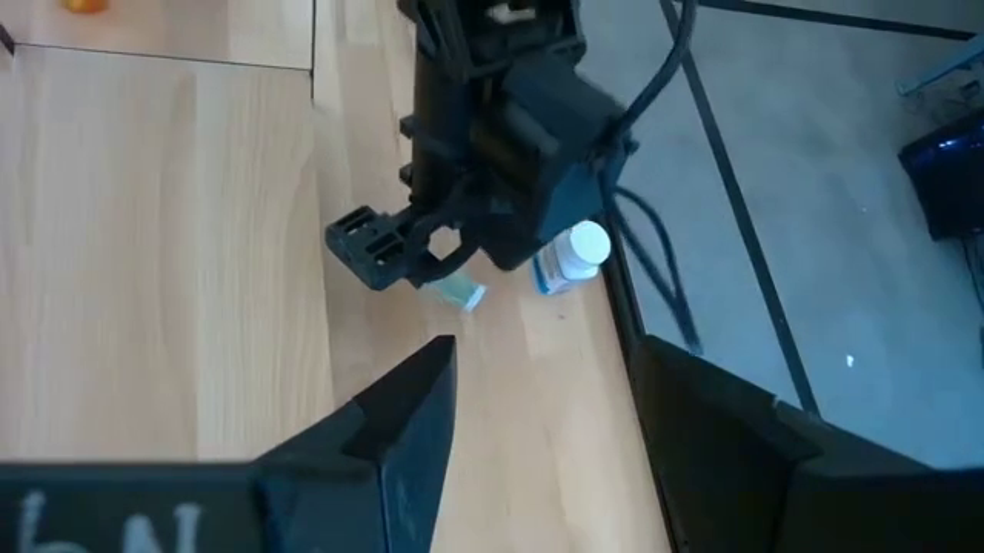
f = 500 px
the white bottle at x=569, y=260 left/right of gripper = right
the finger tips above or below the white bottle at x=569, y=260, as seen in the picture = below
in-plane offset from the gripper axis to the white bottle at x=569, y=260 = right 0.055 m / down 0.084 m
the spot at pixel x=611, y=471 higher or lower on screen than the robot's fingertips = lower
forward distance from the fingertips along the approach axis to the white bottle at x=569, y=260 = 0.309 m
